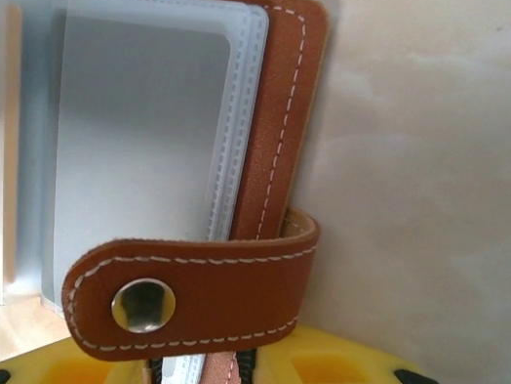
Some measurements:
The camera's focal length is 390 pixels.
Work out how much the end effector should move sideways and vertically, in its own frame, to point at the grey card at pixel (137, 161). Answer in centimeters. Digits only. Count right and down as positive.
(-1.5, -3.8)
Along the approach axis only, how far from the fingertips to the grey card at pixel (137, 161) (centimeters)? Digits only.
1.5
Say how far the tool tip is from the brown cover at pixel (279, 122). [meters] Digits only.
0.053
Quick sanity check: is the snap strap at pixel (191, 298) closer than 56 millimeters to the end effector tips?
Yes.
